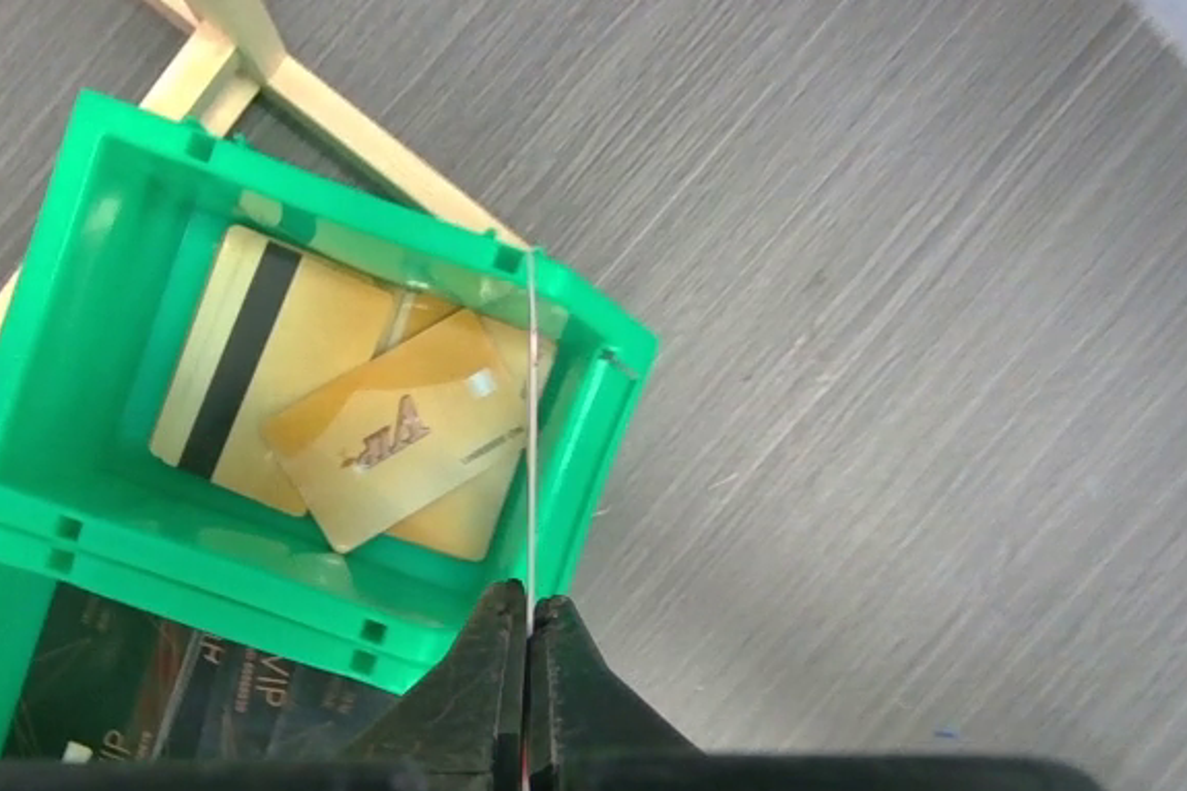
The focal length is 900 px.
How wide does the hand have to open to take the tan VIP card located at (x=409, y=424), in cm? 5.2 cm.
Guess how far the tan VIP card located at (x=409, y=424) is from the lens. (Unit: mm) 318 mm.
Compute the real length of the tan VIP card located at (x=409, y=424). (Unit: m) 0.085 m.
